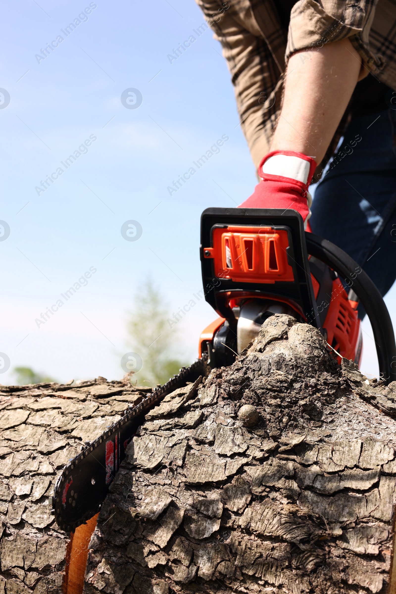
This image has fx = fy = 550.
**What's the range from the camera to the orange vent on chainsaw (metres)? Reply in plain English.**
The camera sees the orange vent on chainsaw at a depth of 0.734 m.

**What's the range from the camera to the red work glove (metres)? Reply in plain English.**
The camera sees the red work glove at a depth of 0.768 m.

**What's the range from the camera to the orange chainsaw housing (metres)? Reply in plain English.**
The camera sees the orange chainsaw housing at a depth of 0.735 m.

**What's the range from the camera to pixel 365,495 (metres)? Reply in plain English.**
The camera sees pixel 365,495 at a depth of 0.559 m.

